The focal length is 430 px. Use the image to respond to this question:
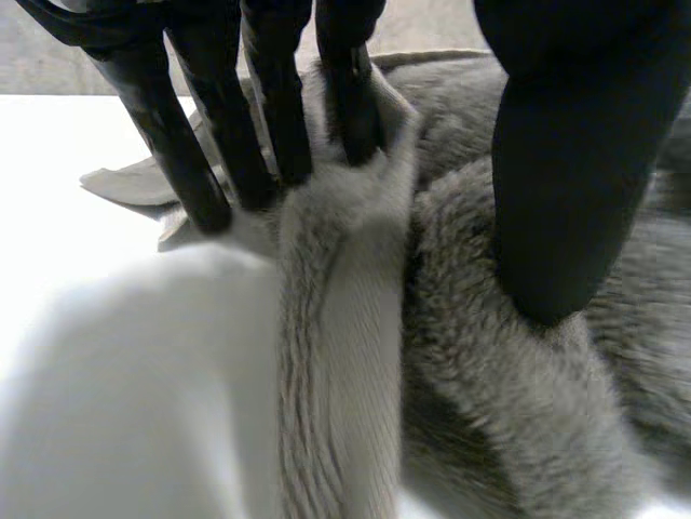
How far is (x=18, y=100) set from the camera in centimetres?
48.7

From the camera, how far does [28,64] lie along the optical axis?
0.504 m

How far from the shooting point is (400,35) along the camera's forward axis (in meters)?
0.779

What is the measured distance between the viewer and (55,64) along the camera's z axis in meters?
0.518

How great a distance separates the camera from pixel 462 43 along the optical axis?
0.869 metres

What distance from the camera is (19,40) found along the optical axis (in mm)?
491

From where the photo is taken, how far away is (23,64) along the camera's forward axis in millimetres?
501

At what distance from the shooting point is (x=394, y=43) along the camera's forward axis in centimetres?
77.9

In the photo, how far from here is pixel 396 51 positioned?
0.788 metres
